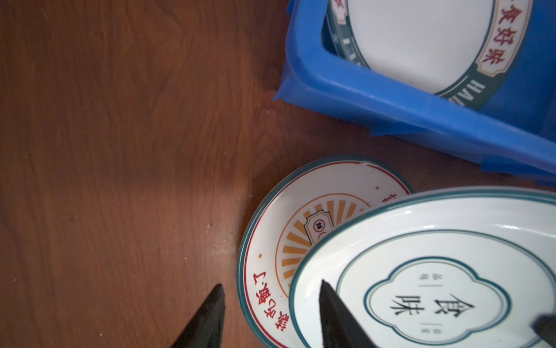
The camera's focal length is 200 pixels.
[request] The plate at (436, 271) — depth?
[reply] 4.8in.
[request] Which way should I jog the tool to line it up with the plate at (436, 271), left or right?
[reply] Right.
